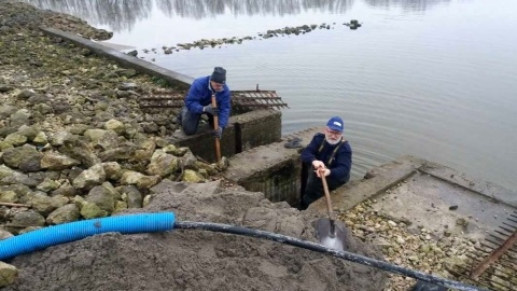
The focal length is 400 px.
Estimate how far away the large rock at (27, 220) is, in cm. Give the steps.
Endpoints: (4, 226), (42, 215)
Actual span ≈ 34.6 cm
Span in pixels = √((42 - 4)² + (226 - 215)²) = 40 px
Depth = focal length · actual span / span in pixels = 400 · 34.6 / 40 = 346.0 cm
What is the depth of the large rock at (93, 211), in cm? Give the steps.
Endpoints: (79, 212), (107, 212)
Actual span ≈ 26.6 cm
Span in pixels = 107 - 79 = 28 px
Depth = focal length · actual span / span in pixels = 400 · 26.6 / 28 = 380.0 cm
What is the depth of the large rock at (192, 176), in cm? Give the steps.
Endpoints: (182, 174), (205, 179)
Actual span ≈ 26.7 cm
Span in pixels = √((205 - 182)² + (179 - 174)²) = 24 px
Depth = focal length · actual span / span in pixels = 400 · 26.7 / 24 = 445.0 cm
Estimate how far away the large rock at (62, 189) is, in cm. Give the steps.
Endpoints: (51, 191), (77, 193)
Actual span ≈ 25.8 cm
Span in pixels = √((77 - 51)² + (193 - 191)²) = 26 px
Depth = focal length · actual span / span in pixels = 400 · 25.8 / 26 = 396.9 cm
